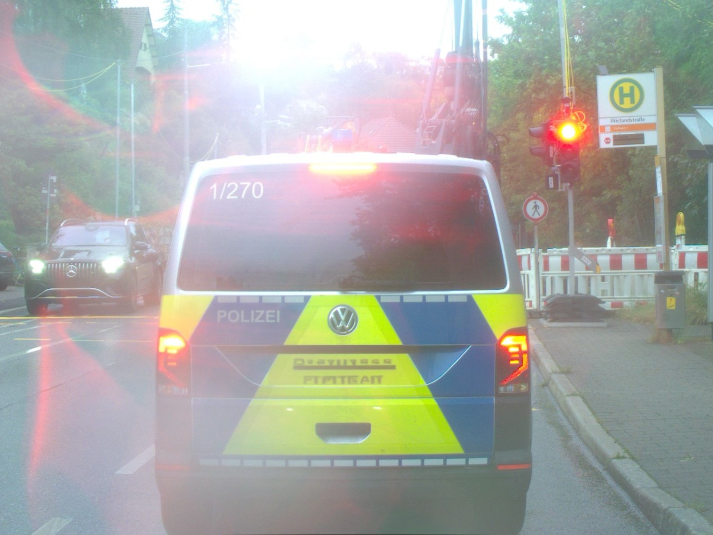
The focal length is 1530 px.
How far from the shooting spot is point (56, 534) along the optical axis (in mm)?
7947

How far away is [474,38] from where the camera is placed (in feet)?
190

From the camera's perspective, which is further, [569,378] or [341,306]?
[569,378]

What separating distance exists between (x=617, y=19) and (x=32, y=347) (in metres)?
17.3

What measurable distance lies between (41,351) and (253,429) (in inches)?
496

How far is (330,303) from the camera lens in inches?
275

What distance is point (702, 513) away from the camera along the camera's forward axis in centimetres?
797

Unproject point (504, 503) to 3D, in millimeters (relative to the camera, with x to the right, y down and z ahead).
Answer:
(677, 1068, 6982)

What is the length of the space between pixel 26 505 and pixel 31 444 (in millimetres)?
2564

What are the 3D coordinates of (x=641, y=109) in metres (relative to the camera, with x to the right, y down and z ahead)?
(3.56, -1.95, 19.08)

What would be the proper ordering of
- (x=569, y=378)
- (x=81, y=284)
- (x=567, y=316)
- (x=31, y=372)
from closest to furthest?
(x=569, y=378), (x=31, y=372), (x=567, y=316), (x=81, y=284)

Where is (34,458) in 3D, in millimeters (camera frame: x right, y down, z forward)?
(-2237, 1318, 10588)

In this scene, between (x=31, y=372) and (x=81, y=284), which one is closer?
(x=31, y=372)

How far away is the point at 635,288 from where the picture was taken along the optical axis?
79.4 ft

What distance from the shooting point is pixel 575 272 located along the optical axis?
24.3m

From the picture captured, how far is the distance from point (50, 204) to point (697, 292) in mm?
23746

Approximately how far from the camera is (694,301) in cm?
1878

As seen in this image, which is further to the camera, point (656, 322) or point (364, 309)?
point (656, 322)

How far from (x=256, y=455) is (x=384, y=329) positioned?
2.69 feet

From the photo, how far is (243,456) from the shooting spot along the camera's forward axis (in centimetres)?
702

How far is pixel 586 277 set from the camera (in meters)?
22.6

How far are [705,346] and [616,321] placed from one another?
402cm

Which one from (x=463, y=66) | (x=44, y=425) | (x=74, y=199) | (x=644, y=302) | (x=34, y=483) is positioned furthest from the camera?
(x=463, y=66)
